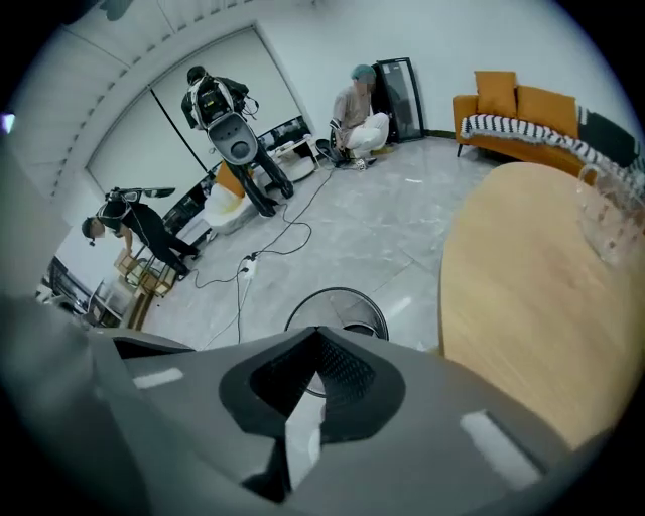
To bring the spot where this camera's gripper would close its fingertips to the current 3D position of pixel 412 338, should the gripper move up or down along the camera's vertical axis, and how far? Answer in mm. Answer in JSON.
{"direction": "down", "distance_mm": 225}

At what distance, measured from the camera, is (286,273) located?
863mm

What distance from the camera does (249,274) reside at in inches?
39.26

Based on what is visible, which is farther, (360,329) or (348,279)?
(348,279)

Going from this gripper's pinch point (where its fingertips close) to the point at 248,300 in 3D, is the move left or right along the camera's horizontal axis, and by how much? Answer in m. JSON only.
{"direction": "left", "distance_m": 0.421}

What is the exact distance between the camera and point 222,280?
112.1cm

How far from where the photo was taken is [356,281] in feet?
2.14

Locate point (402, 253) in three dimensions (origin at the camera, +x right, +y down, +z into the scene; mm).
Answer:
(370, -2, 640)

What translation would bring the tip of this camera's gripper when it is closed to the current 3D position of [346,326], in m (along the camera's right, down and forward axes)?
(0.105, 0.217, 0.431)

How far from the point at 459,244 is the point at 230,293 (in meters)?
1.17

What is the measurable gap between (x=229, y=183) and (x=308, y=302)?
2.10 m

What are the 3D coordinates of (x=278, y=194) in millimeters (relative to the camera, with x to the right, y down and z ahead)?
(-544, -789, 1904)

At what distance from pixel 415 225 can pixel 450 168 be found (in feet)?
2.47

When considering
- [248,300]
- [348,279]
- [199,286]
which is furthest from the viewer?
[199,286]

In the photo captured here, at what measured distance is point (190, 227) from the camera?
79.23 inches

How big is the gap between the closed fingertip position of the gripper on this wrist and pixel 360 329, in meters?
0.48

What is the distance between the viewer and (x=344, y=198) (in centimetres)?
115.4

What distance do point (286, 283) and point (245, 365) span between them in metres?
0.77

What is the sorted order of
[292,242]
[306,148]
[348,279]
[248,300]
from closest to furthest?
[348,279] → [248,300] → [292,242] → [306,148]

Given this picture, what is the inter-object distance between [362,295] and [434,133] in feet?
7.85

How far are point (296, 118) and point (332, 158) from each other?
3.912 feet

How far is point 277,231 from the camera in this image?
4.046 ft

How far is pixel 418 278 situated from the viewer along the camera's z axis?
539 millimetres

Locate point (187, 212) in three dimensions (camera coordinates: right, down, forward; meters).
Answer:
(-2.248, -0.713, 2.086)

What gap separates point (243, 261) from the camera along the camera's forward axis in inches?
45.53

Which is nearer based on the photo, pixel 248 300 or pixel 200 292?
pixel 248 300
